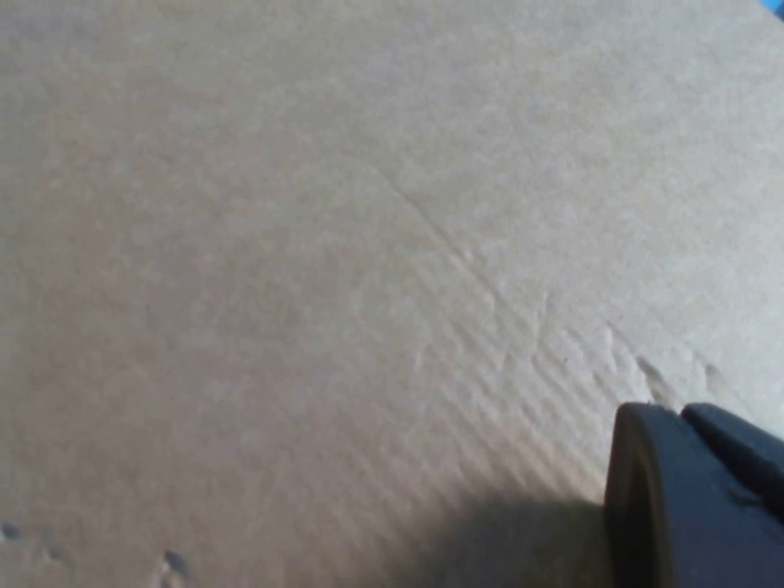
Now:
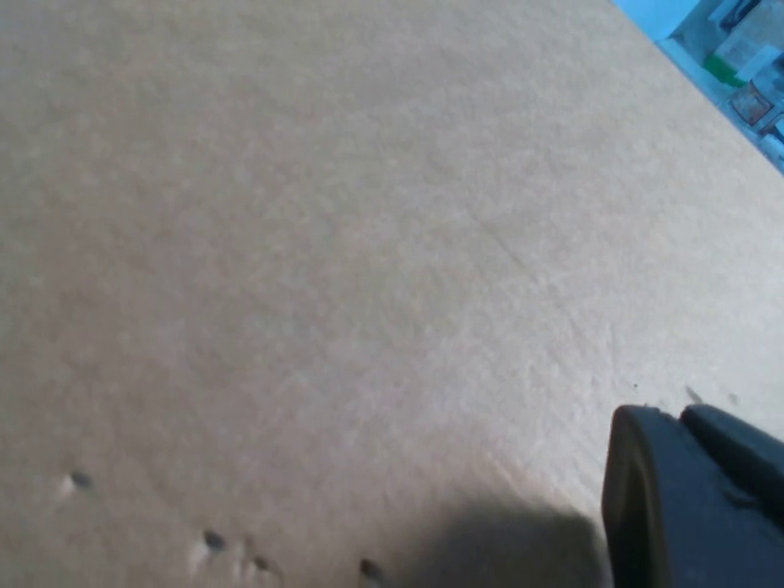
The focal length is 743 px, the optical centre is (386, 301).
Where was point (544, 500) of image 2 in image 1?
[406, 489]
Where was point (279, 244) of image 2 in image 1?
[147, 236]
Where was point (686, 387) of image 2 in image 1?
[639, 359]
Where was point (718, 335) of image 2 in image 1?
[707, 296]
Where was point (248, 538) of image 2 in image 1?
[44, 528]
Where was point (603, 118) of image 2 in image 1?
[603, 56]
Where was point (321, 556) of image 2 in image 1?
[120, 548]
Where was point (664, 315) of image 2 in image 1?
[630, 278]
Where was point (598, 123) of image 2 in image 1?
[595, 63]
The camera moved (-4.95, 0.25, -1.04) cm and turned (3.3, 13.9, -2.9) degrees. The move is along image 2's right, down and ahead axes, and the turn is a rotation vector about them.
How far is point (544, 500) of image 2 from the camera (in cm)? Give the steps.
In image 1: (406, 489)
Lens distortion: small
With the camera's turn undone = (406, 489) rotated by (-3.3, -13.9, 2.9) degrees = (211, 537)
Disparity in x = 211 − 544 = -333 px
Pixels from centre = 211 − 386 = -175 px
Depth = (focal length × move right − pixels from centre × move ahead) / disparity = (743 × (-4.95) − (-175) × (-1.04)) / (-333) = (-3677.85 − 182) / (-333) = -3859.85 / (-333) = 11.6 cm
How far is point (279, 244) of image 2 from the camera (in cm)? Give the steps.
In image 1: (147, 236)
Lens distortion: small
With the camera's turn undone = (147, 236) rotated by (-3.3, -13.9, 2.9) degrees = (-69, 256)
Disparity in x = -69 − 279 = -348 px
Pixels from centre = -69 − 386 = -455 px
Depth = (focal length × move right − pixels from centre × move ahead) / disparity = (743 × (-4.95) − (-455) × (-1.04)) / (-348) = (-3677.85 − 473.2) / (-348) = -4151.05 / (-348) = 11.9 cm
